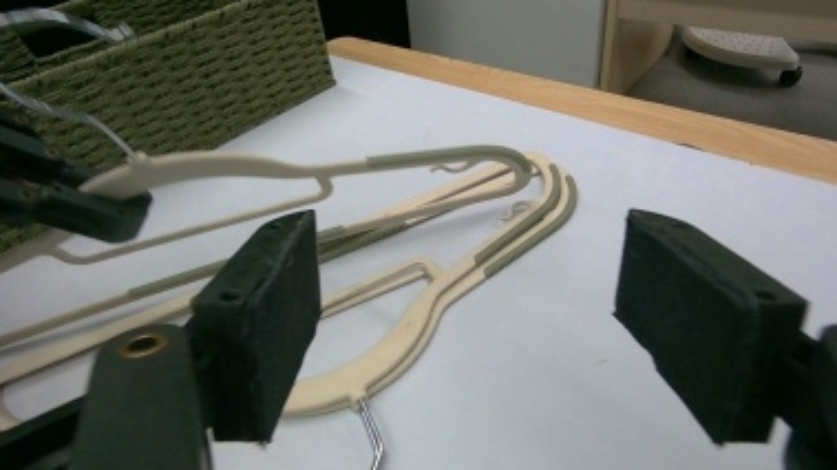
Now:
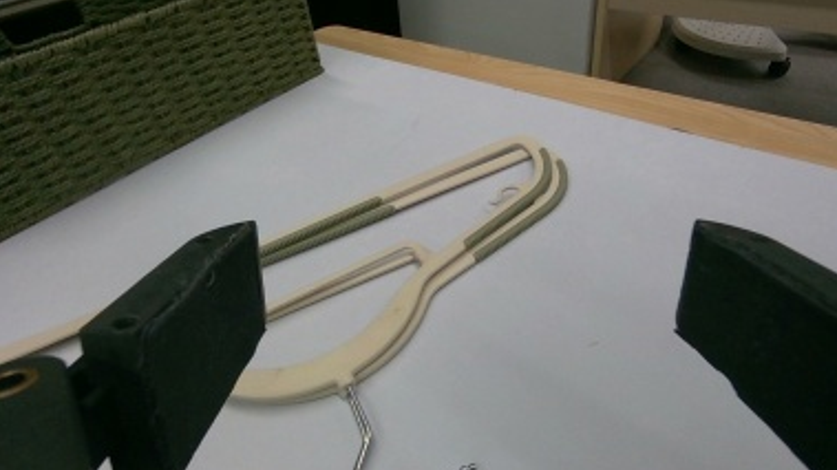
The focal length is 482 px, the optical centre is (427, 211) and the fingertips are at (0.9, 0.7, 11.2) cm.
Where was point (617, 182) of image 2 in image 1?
[625, 198]
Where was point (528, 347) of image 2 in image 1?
[538, 362]
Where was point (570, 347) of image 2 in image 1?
[579, 363]
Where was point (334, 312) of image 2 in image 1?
[346, 326]
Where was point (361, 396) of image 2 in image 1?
[373, 409]
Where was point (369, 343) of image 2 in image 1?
[382, 357]
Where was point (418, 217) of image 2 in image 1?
[429, 233]
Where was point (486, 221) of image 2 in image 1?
[497, 237]
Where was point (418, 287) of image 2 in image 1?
[429, 303]
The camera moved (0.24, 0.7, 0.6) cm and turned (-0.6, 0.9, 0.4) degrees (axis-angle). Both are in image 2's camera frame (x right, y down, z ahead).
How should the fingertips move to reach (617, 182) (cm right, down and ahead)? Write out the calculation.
Match in image 1: (625, 198)
Lens distortion: small
Without the rotation = (625, 198) rotated by (0.6, -0.9, -0.4) degrees = (616, 192)
Shift in y = 192 − 182 = 10 px
Pixels from centre = 192 − 211 = -19 px
Depth = (focal length × move down − pixels from centre × move ahead) / shift = (482 × 0.7 − (-19) × 0.6) / 10 = (337.4 − (-11.4)) / 10 = 348.8 / 10 = 34.9 cm
Right of the camera = (x − centre x) × depth / focal length = (617 − 427) × 34.9 / 482 = 13.8 cm
Down from the camera = (y − centre y) × depth / focal length = (182 − 211) × 34.9 / 482 = -2.1 cm
Offset = (right, down, depth) − fingertips = (13.8, -2.1, 34.9) − (0.9, 0.7, 11.2) = (12.9, -2.8, 23.7) cm
Between the fingers? no
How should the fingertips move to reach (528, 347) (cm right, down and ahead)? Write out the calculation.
Match in image 1: (538, 362)
Lens distortion: small
Without the rotation = (538, 362) rotated by (0.6, -0.9, -0.4) degrees = (531, 355)
Shift in y = 355 − 347 = 8 px, too small to triangulate
Depth ≈ 25.0 cm
Right of the camera = (x − centre x) × depth / focal length = (528 − 427) × 25.0 / 482 = 5.2 cm
Down from the camera = (y − centre y) × depth / focal length = (347 − 211) × 25.0 / 482 = 7.1 cm
Offset = (right, down, depth) − fingertips = (5.2, 7.1, 25.0) − (0.9, 0.7, 11.2) = (4.3, 6.4, 13.8) cm
Between the fingers? no
